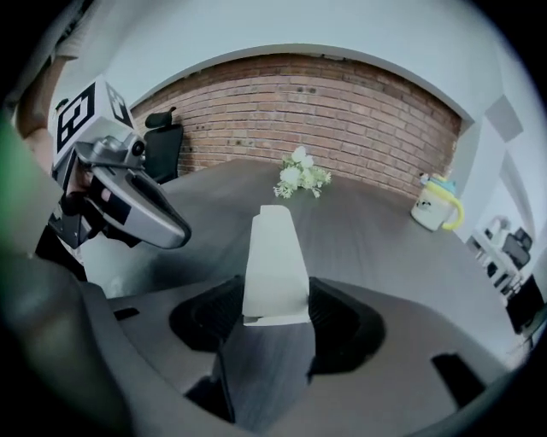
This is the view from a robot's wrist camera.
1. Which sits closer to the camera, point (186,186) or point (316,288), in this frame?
point (316,288)
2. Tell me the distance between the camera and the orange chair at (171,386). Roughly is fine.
I can't see the orange chair here.
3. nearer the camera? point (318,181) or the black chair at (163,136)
point (318,181)
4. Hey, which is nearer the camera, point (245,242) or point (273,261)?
point (273,261)
